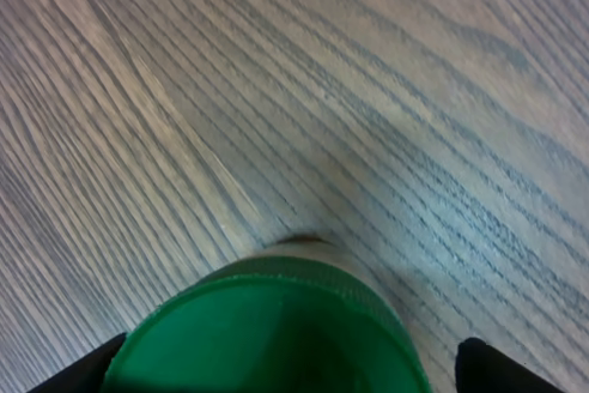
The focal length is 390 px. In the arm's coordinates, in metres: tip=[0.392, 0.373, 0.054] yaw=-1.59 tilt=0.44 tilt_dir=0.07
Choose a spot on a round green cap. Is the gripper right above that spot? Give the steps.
Round green cap: pixel (272, 352)
Going straight down, the gripper lands at: (309, 356)
Offset right in the picture ~ -0.006 m
Offset up in the picture ~ 0.010 m
Picture right, in the arm's axes = (cos(yaw), sin(yaw)) = (cos(-1.59), sin(-1.59)) = (-0.019, -1.000)
Picture up, in the arm's axes = (-sin(yaw), cos(yaw)) = (1.000, -0.019)
Move = offset right * picture right + offset up * picture up = -0.006 * (-0.019, -1.000) + 0.010 * (1.000, -0.019) = (0.010, 0.006) m
New position = tip + move = (0.392, 0.373) + (0.010, 0.006) = (0.402, 0.379) m
Length of the move = sqrt(0.010**2 + 0.006**2) = 0.012 m
Lined up (within 0.02 m)? 0.012 < 0.02, so yes
